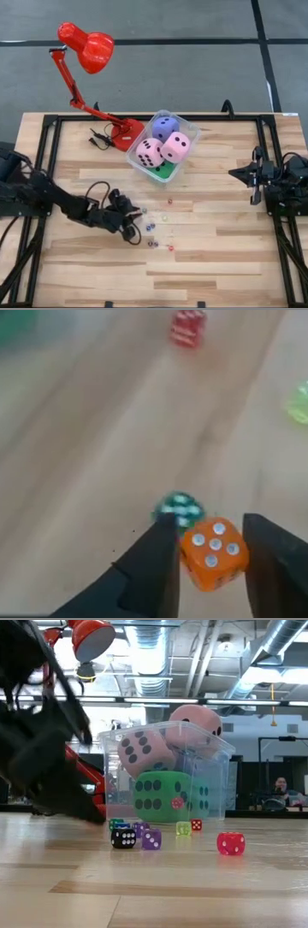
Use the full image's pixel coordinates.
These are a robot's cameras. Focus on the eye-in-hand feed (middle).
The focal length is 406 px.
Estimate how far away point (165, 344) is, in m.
0.20
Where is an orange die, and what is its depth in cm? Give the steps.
Position in the image: (213, 551)
Edges: (197, 522), (230, 580)
Apparent size = sqrt((230 - 197)^2 + (580 - 522)^2) = 67 px
True size: about 1.6 cm
Distance from the camera = focal length * true size / apparent size = 406 * 1.6 / 67 = 9.7 cm
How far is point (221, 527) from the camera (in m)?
0.10
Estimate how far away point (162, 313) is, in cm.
20.9
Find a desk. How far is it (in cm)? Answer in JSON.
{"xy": [88, 445], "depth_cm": 15.9}
